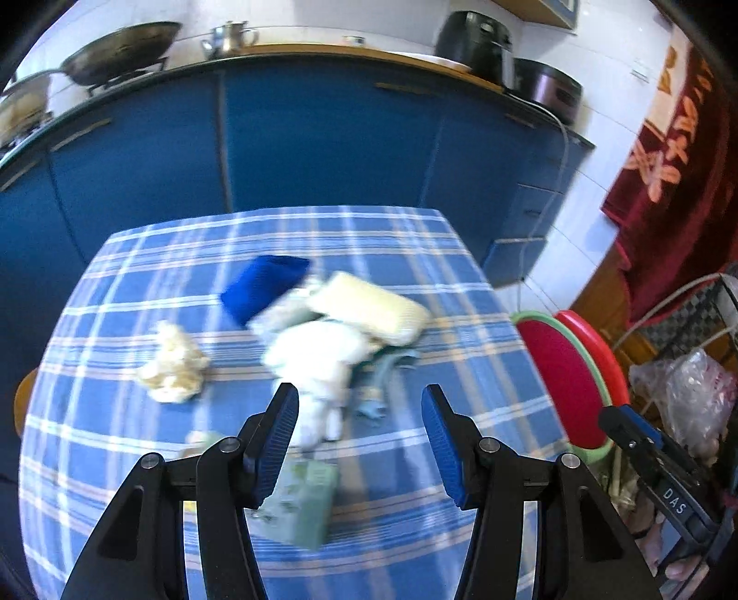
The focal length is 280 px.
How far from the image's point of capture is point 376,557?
135 millimetres

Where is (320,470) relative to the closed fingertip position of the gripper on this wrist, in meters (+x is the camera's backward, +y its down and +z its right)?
(-0.021, 0.057, -0.025)

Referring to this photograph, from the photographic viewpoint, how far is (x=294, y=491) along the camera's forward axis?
0.14 meters

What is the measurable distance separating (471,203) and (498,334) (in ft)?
2.08

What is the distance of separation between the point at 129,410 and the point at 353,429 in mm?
190

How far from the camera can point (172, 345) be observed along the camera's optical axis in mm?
173

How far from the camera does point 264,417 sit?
9.1cm

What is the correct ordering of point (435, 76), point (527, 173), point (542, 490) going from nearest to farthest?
point (542, 490)
point (435, 76)
point (527, 173)

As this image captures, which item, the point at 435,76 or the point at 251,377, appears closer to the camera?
the point at 251,377

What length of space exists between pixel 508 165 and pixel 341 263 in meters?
0.72

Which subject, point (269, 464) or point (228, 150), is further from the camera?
point (228, 150)

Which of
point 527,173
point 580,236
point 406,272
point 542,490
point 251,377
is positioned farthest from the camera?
point 580,236

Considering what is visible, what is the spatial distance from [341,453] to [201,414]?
11.0cm

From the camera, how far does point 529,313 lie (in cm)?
38.3

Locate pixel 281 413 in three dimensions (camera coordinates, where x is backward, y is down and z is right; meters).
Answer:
(-0.095, 0.035, -0.029)

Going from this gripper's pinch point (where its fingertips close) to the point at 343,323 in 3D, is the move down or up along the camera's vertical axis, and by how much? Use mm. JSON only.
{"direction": "up", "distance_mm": 29}

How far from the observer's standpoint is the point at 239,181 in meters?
0.48

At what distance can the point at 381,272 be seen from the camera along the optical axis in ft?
1.02

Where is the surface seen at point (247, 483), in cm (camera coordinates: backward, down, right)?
(-6.4, 4.6, -3.2)

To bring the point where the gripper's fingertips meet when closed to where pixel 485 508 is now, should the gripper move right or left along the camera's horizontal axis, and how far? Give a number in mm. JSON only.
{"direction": "right", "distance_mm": 29}

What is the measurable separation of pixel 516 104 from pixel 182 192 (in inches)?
32.73

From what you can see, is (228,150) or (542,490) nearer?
(542,490)

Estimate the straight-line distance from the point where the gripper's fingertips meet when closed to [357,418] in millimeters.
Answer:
83

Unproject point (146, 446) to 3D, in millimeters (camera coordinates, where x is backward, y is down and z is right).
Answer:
(-155, 100, -166)

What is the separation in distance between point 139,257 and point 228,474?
14.38 inches

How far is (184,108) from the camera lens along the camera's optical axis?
320 mm

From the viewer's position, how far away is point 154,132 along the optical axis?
321mm
